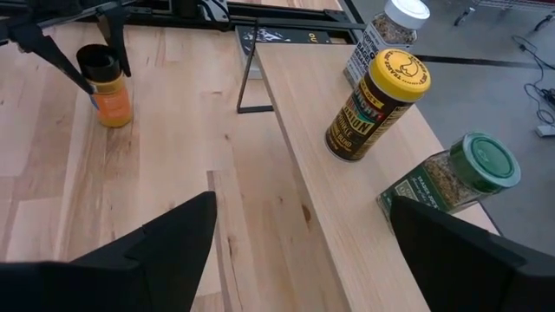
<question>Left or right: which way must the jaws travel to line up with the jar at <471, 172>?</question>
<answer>right</answer>
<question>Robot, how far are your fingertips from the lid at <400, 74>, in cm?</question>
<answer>Close to 15.8 centimetres.</answer>
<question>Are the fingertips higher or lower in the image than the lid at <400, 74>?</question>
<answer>The fingertips are lower in the image.</answer>
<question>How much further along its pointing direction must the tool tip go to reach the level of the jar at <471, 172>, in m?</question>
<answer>The jar at <471, 172>: 0.078 metres.</answer>
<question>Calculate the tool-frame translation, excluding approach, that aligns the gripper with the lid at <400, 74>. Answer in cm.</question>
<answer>It's 8.2 centimetres right and 4.1 centimetres up.</answer>
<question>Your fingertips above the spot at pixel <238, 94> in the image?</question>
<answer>No.</answer>
